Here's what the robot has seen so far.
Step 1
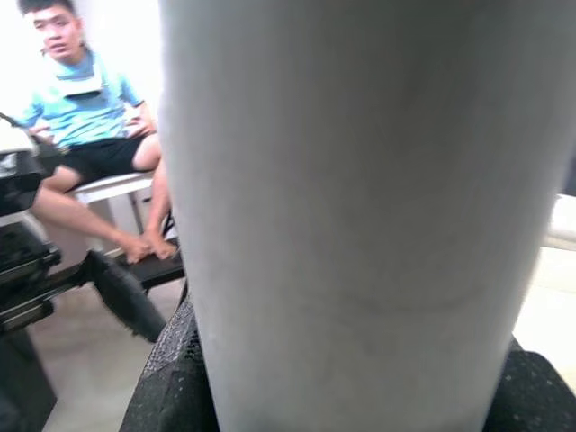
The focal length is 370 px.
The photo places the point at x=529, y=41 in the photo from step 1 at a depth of 1.6 in.
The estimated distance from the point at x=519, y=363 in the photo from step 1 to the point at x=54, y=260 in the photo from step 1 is 8.1 in.
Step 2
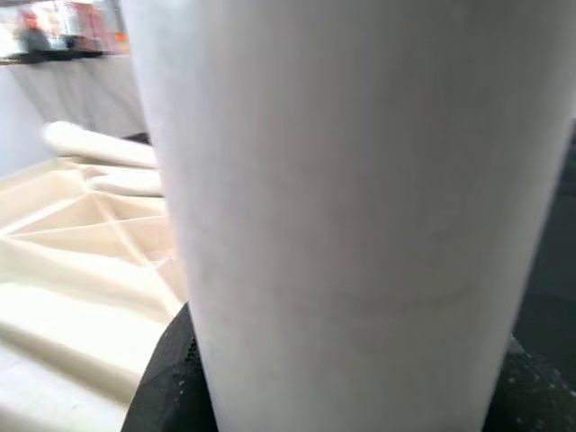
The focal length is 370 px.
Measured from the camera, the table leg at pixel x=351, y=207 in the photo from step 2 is 1.7 in away.
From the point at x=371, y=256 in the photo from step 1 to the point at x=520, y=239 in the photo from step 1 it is 0.9 in.
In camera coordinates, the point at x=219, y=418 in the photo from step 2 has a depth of 2.5 in.
